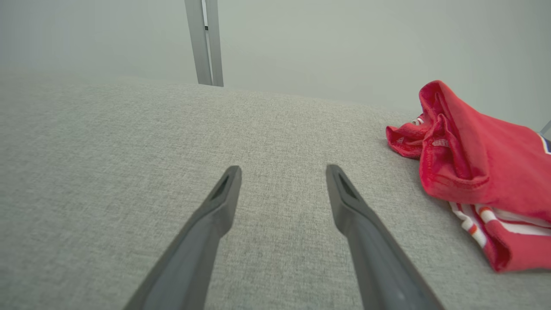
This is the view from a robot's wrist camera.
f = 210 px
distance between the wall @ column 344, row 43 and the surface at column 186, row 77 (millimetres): 448
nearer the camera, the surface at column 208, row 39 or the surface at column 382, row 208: surface at column 382, row 208
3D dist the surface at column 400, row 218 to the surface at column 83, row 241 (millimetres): 196
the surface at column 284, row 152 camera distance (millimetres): 190
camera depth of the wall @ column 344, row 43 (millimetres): 520
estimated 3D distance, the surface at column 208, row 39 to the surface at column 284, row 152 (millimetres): 513
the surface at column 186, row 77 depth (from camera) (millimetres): 628
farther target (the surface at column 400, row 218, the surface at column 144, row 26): surface at column 144, row 26
